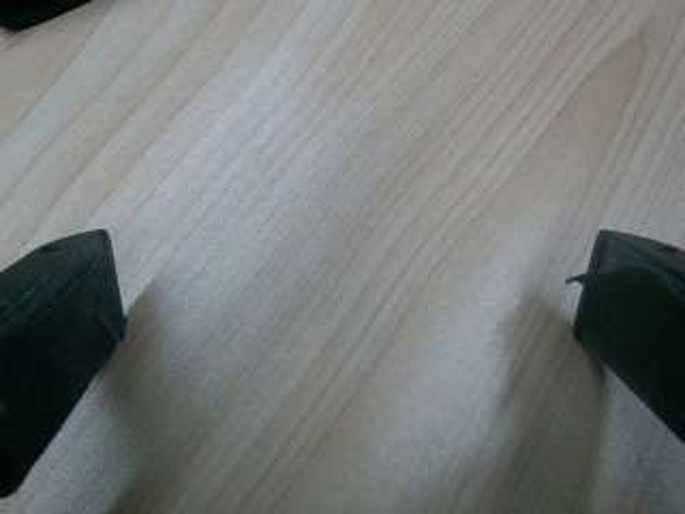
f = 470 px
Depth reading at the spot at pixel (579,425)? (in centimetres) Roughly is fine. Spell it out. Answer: Nine centimetres.
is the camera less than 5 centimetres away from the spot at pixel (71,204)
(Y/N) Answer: N.
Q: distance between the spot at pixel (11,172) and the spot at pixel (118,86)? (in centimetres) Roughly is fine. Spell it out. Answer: Three centimetres.
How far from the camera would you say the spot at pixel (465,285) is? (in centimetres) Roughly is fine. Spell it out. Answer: Ten centimetres.
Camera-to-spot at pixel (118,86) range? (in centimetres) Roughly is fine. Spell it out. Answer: Twelve centimetres.
